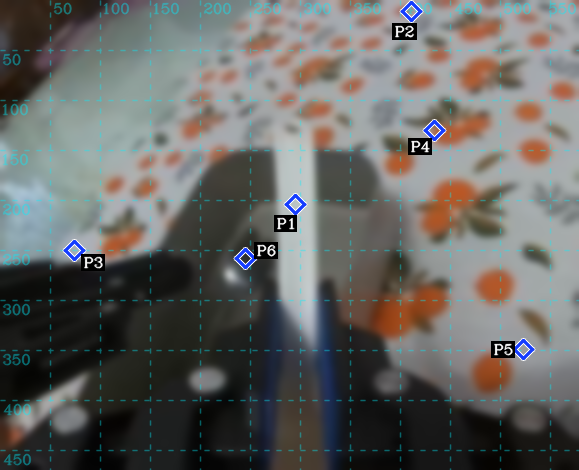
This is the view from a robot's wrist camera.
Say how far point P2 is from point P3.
16.5 inches
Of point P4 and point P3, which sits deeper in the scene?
Point P3
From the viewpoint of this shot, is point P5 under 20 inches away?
Yes
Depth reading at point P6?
11.7 inches
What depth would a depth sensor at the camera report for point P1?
4.8 inches
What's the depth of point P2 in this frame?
16.3 inches
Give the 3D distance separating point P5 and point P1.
6.1 inches
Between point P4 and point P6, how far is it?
6.4 inches
